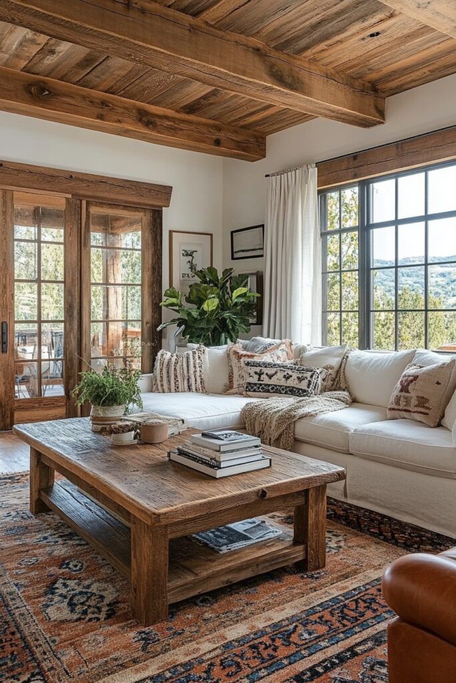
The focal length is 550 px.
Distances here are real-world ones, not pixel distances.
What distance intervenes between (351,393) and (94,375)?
189 centimetres

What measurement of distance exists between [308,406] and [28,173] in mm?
3324

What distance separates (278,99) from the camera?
3.89 meters

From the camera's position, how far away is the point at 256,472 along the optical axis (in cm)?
220

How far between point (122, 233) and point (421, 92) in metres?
3.02

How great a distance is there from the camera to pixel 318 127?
5.05 m

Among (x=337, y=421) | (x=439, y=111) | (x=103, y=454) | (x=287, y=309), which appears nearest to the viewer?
(x=103, y=454)

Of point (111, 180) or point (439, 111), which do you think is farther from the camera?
point (111, 180)

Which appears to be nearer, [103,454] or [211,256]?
[103,454]

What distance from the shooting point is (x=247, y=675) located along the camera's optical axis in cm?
159

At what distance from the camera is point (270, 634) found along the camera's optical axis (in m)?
1.81

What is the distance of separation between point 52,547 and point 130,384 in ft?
2.76

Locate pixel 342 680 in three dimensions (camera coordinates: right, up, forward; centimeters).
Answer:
(33, -97, 158)

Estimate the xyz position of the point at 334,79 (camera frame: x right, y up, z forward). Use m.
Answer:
(0.78, 1.92, 4.06)

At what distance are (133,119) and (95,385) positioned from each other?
2.97 m

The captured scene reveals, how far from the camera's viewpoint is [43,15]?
9.30 feet

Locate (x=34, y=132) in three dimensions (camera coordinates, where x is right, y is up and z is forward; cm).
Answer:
(-175, 189, 502)

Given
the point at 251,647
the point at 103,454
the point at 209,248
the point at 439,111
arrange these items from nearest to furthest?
the point at 251,647
the point at 103,454
the point at 439,111
the point at 209,248

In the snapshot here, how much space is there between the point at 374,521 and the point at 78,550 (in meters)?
1.47

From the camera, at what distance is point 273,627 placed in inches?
72.9

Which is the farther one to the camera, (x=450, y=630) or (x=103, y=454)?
(x=103, y=454)

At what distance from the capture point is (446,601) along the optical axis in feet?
3.71

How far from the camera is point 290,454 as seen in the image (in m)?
2.48
